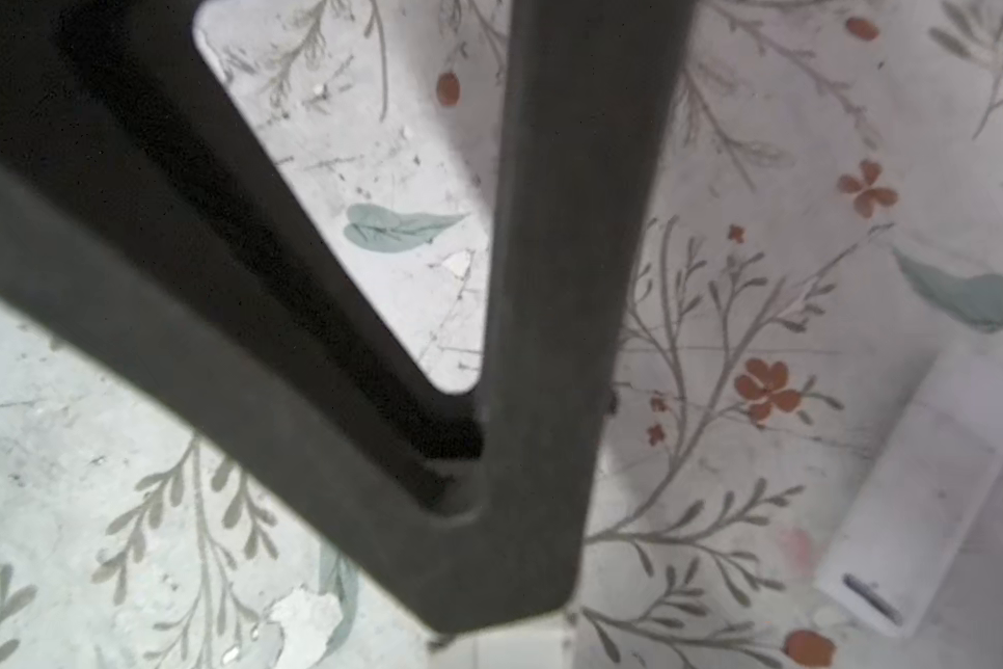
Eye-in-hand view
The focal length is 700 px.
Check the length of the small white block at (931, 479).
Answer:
Approx. 5.5 cm.
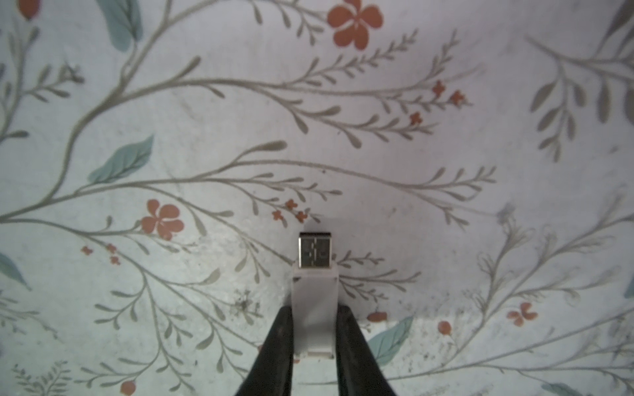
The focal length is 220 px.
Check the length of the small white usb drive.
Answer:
Approx. 5.1 cm.
